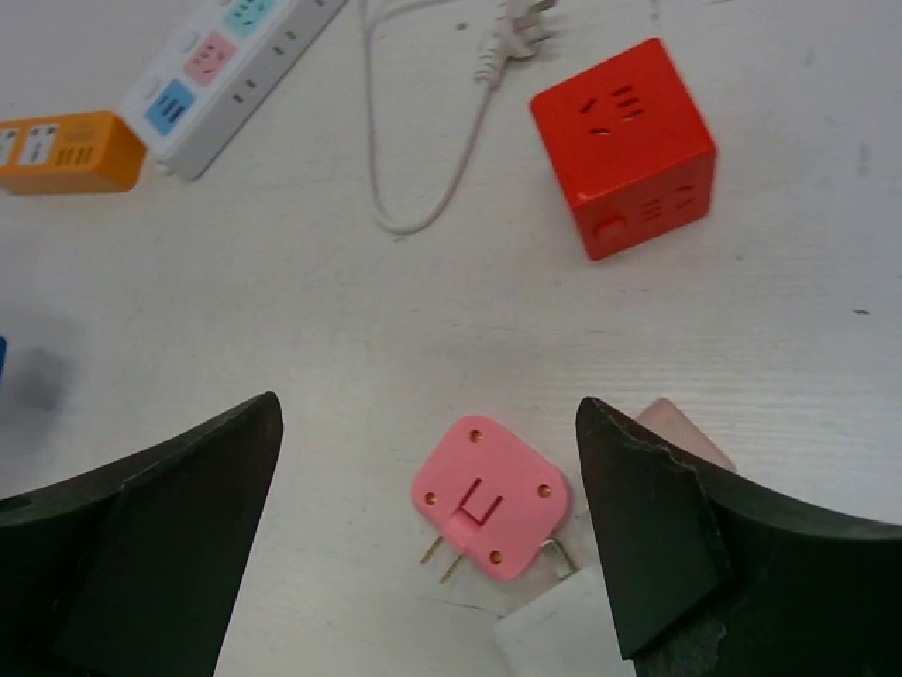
Vertically in the image, from the plug seen at (486,490) to the small orange socket strip seen at (82,151): up or down?
A) down
B) up
Answer: B) up
Measured against the plug seen at (486,490), does the white power strip seen at (217,69) sit left or right in the frame?
A) right
B) left
Answer: B) left
As the image shows it, is the small orange socket strip seen at (82,151) left or right of the plug seen at (486,490)?
A) left
B) right
Answer: A) left
If the robot picked up the plug seen at (486,490) and carried it over to the white power strip seen at (217,69), would it move up or down in the image?
A) up
B) down
Answer: A) up
Measured from the camera, is the plug seen at (486,490) closer or farther than the small orange socket strip seen at (82,151)?
A) closer
B) farther
Answer: A) closer
